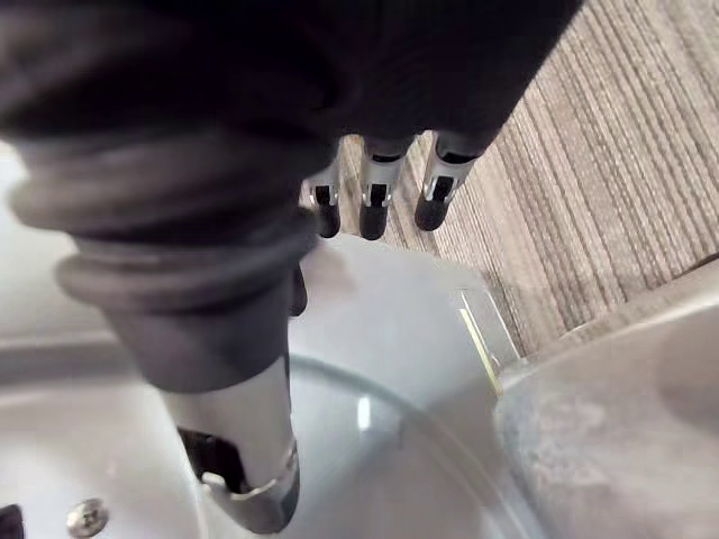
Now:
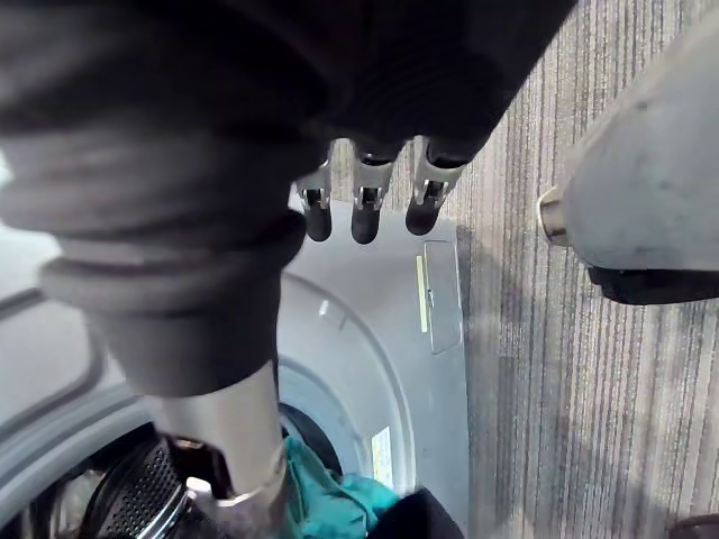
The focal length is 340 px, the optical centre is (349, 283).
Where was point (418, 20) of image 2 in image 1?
on the gripper
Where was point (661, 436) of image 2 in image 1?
out of view
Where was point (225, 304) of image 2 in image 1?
on the gripper
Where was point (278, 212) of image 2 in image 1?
on the gripper
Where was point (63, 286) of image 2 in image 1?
on the gripper
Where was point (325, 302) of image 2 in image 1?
hidden
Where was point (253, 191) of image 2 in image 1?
on the gripper
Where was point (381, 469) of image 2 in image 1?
out of view
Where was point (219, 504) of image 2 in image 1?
on the gripper
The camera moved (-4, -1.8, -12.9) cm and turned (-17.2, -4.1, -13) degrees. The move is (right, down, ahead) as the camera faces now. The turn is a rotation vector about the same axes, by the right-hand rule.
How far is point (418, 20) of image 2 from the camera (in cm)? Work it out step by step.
Same point in image 1: it moves with the camera, so can't triangulate
Estimated depth ≈ 5.1 cm
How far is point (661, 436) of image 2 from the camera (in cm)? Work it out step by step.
Same point in image 1: out of view, so can't triangulate
Estimated depth ≈ 40.2 cm
